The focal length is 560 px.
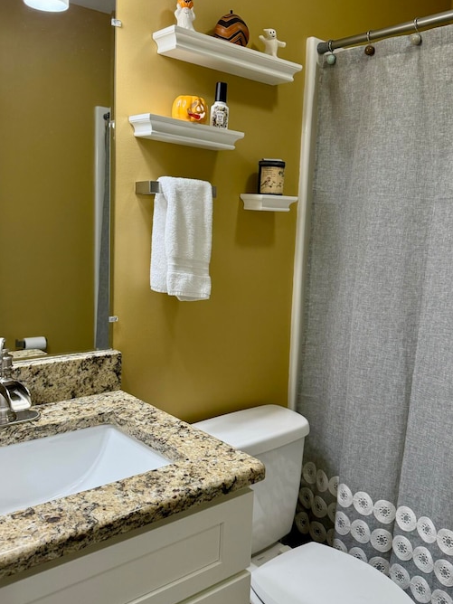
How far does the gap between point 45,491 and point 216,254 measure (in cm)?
81

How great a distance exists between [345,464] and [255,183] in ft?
3.01

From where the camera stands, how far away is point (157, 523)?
0.92 m

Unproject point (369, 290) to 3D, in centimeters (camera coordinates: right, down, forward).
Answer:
(43, -3, 167)

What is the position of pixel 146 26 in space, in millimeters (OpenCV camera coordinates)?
(-201, -687, 1382)

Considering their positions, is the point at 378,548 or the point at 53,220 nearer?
the point at 53,220

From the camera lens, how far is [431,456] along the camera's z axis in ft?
5.10

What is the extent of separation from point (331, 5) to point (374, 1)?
0.81 feet

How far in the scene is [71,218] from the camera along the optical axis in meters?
1.33

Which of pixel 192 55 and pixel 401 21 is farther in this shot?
pixel 401 21

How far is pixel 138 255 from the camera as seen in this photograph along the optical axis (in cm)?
145

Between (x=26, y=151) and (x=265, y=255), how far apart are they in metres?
0.82

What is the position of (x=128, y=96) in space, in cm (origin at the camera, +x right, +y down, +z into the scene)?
(-24, -51, 137)

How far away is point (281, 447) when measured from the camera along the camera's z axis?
1.65 meters

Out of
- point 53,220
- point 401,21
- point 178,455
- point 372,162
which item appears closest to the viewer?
point 178,455

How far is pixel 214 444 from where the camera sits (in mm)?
1130

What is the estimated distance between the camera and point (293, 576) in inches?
57.1

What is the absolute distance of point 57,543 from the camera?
79cm

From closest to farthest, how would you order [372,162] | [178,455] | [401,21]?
[178,455] → [372,162] → [401,21]

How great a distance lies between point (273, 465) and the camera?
1630 millimetres

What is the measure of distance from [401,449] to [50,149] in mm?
1263

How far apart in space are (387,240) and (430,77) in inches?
18.1
